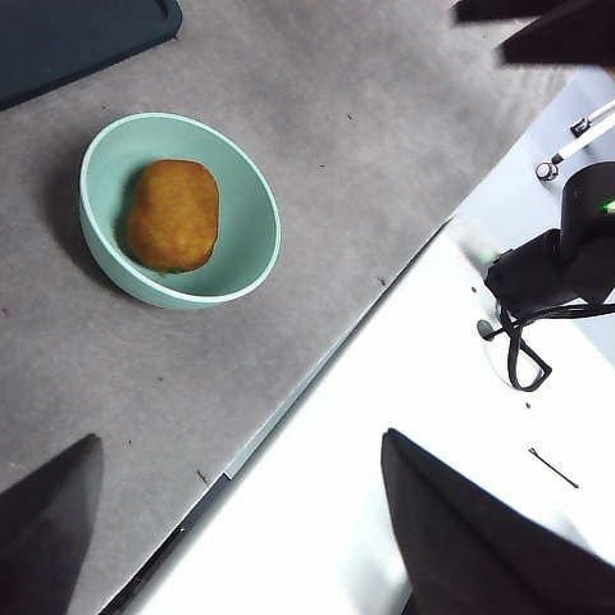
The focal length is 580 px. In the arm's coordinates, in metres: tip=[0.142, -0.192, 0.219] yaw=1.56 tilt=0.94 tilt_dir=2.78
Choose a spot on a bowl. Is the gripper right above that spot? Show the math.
Bowl: pixel (244, 228)
Where the gripper would land: (71, 553)
Gap right in the picture ~ 0.075 m
Gap up in the picture ~ 0.189 m
Picture right, in the arm's axes = (cos(yaw), sin(yaw)) = (cos(1.56), sin(1.56)) = (0.011, 1.000)
Picture up, in the arm's axes = (-sin(yaw), cos(yaw)) = (-1.000, 0.011)
Move = gap right * picture right + gap up * picture up = 0.075 * (0.011, 1.000) + 0.189 * (-1.000, 0.011) = (-0.188, 0.077) m
New position = tip + move = (0.142, -0.192) + (-0.188, 0.077) = (-0.046, -0.115) m
Length of the move = sqrt((-0.188)**2 + 0.077**2) = 0.203 m
Lined up (within 0.02 m)? 0.203 >= 0.02, so no
